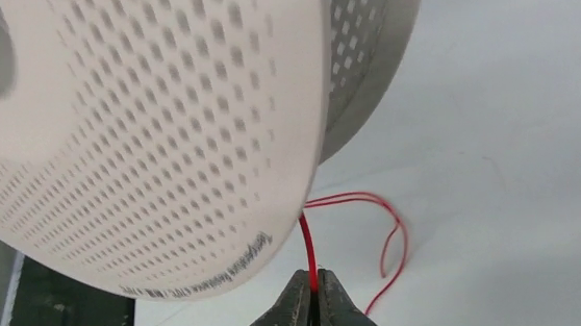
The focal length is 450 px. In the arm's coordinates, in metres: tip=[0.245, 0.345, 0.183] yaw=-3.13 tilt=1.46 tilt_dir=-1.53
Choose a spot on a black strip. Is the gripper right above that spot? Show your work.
Black strip: pixel (71, 319)
Going straight down, the gripper lands at: (314, 278)
Gap right in the picture: about -0.258 m
Gap up in the picture: about 0.071 m (measured parallel to the ground, though from here the point appears below the landing spot)
Picture right, in the arm's axes = (cos(yaw), sin(yaw)) = (cos(-3.13), sin(-3.13)) = (-1.000, -0.012)
Picture up, in the arm's axes = (-sin(yaw), cos(yaw)) = (0.012, -1.000)
Move = gap right * picture right + gap up * picture up = -0.258 * (-1.000, -0.012) + 0.071 * (0.012, -1.000) = (0.259, -0.068) m
Target = tip + move = (0.245, 0.345) + (0.259, -0.068) = (0.504, 0.277) m
Length of the move = sqrt(0.259^2 + (-0.068)^2) = 0.268 m
Lined up (within 0.02 m)? 0.268 >= 0.02, so no
